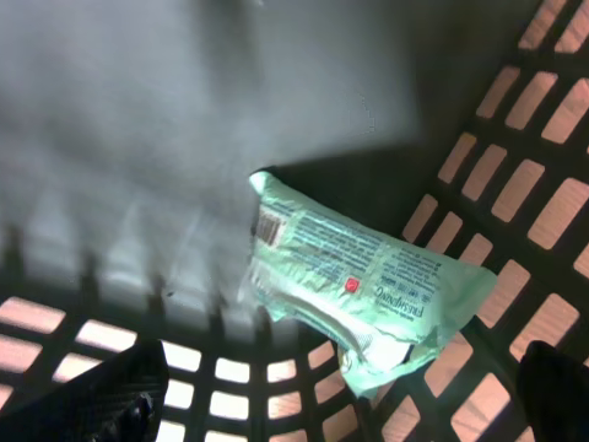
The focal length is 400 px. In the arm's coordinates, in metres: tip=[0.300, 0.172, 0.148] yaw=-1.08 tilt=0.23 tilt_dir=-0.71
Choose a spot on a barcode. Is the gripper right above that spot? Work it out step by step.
Barcode: pixel (270, 222)
Spot straight below the gripper: (292, 219)
Offset right in the picture: about -0.009 m
Offset up in the picture: about -0.004 m
Picture right, in the arm's axes = (cos(yaw), sin(yaw)) = (cos(-1.08), sin(-1.08)) = (0.471, -0.882)
Picture up, in the arm's axes = (-sin(yaw), cos(yaw)) = (0.882, 0.471)
Move = offset right * picture right + offset up * picture up = -0.009 * (0.471, -0.882) + (-0.004) * (0.882, 0.471) = (-0.008, 0.006) m
New position = tip + move = (0.300, 0.172) + (-0.008, 0.006) = (0.292, 0.178) m
Length of the move = sqrt((-0.008)^2 + 0.006^2) = 0.010 m
Lined up (within 0.02 m)? 0.010 < 0.02, so yes
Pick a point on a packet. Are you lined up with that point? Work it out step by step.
Packet: pixel (382, 294)
Spot straight below the gripper: (292, 219)
Offset right in the picture: about 0.034 m
Offset up in the picture: about -0.024 m
Picture right, in the arm's axes = (cos(yaw), sin(yaw)) = (cos(-1.08), sin(-1.08)) = (0.471, -0.882)
Picture up, in the arm's axes = (-sin(yaw), cos(yaw)) = (0.882, 0.471)
Move = offset right * picture right + offset up * picture up = 0.034 * (0.471, -0.882) + (-0.024) * (0.882, 0.471) = (-0.005, -0.041) m
New position = tip + move = (0.300, 0.172) + (-0.005, -0.041) = (0.295, 0.131) m
Length of the move = sqrt((-0.005)^2 + (-0.041)^2) = 0.041 m
Lined up (within 0.02 m)? 0.041 >= 0.02, so no
